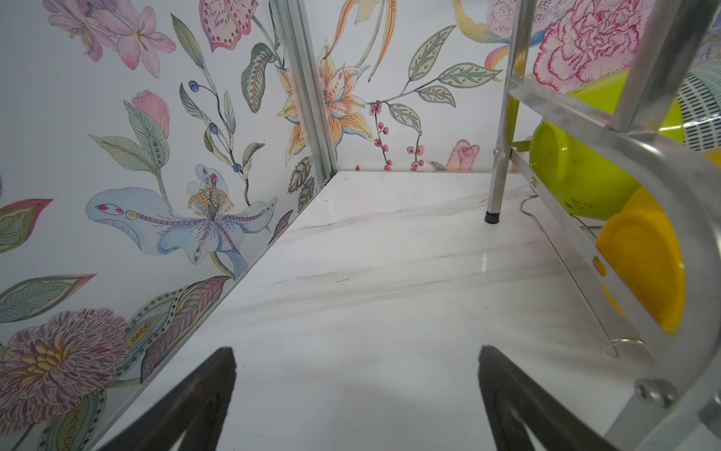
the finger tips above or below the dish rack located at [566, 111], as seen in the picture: below
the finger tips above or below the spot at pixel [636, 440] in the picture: above
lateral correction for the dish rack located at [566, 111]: right
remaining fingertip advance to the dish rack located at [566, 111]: 0.093 m
